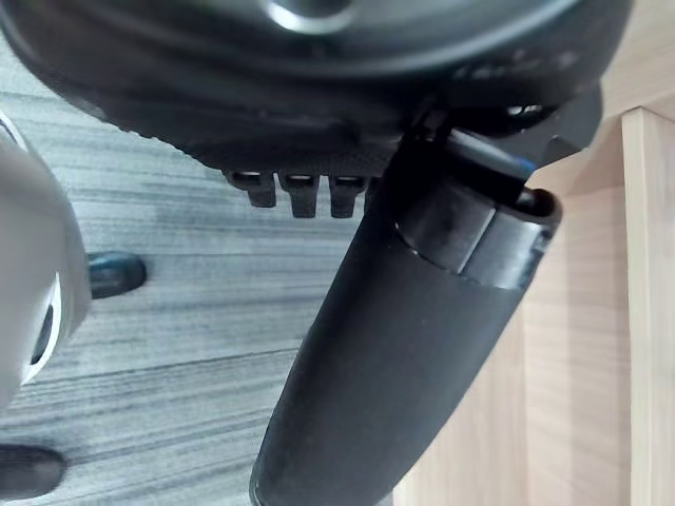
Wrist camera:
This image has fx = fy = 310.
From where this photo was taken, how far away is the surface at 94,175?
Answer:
483 mm
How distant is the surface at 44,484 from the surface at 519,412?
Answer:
922 mm
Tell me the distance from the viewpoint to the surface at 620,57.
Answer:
250 mm
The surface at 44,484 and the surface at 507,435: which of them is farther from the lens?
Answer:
the surface at 507,435
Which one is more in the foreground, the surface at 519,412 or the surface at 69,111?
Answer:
the surface at 69,111
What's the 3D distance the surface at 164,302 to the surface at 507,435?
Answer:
812 mm
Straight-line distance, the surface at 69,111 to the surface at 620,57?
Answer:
684 mm
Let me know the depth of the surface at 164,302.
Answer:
520 mm
